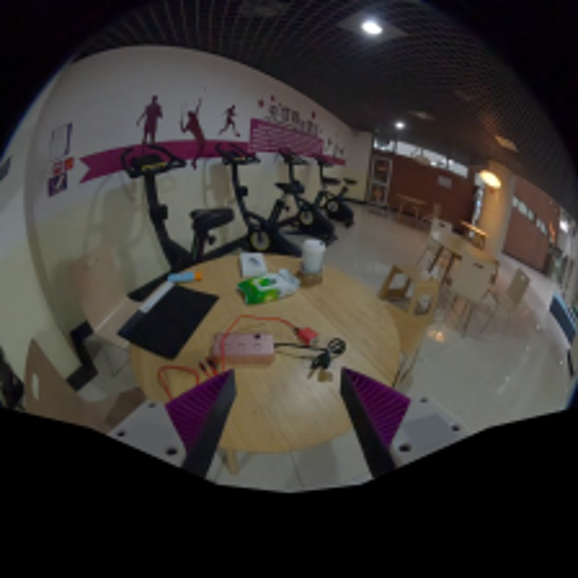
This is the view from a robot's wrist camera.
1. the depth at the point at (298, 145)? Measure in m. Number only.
3.549
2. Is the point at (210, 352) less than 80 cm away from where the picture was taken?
Yes.
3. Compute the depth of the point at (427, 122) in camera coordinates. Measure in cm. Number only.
301.5
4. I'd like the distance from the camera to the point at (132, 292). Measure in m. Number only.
1.843
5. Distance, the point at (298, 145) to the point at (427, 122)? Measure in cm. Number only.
293.8
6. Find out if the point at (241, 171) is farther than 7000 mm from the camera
No.
